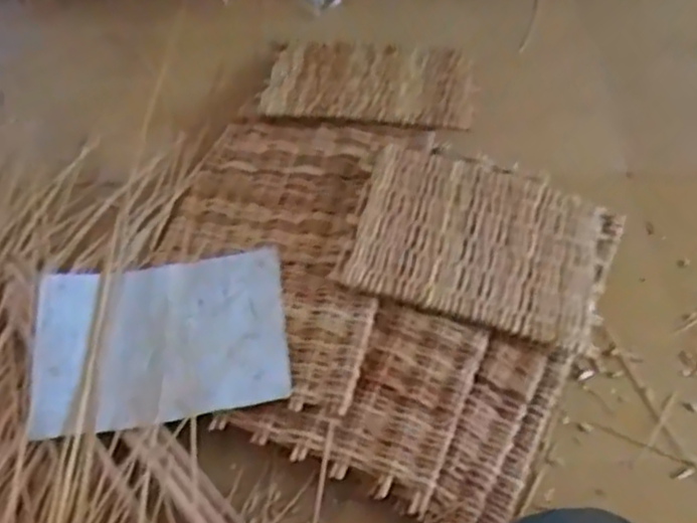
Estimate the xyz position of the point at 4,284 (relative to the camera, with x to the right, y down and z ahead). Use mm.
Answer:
(-447, 29, 939)

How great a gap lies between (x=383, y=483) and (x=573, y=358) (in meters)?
0.30

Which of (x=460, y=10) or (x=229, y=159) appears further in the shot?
(x=460, y=10)

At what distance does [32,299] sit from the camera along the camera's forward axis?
0.93 metres

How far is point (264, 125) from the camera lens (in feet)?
3.64

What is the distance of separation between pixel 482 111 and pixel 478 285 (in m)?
0.31

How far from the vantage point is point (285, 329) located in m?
0.90

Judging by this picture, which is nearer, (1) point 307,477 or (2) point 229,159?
(1) point 307,477

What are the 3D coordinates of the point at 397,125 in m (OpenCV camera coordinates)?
(0.075, -0.207, 1.098)

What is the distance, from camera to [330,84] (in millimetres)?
1158

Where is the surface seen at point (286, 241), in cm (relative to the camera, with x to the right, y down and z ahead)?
(-8.4, -2.6, 97.0)

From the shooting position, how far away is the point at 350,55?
1.24 meters

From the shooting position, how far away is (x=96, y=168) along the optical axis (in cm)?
110.3

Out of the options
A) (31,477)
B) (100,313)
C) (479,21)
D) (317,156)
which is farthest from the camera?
(479,21)

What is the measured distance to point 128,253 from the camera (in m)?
1.01

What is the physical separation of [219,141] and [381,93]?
0.27m

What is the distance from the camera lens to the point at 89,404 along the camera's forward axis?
869 mm

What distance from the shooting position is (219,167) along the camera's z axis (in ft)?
3.57

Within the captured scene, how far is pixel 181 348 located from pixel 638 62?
899 mm

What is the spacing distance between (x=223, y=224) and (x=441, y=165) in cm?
31.6

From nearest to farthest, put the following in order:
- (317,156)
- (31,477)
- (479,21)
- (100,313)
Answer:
(31,477)
(100,313)
(317,156)
(479,21)

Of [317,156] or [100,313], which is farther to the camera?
[317,156]

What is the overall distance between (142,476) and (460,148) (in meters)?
0.64
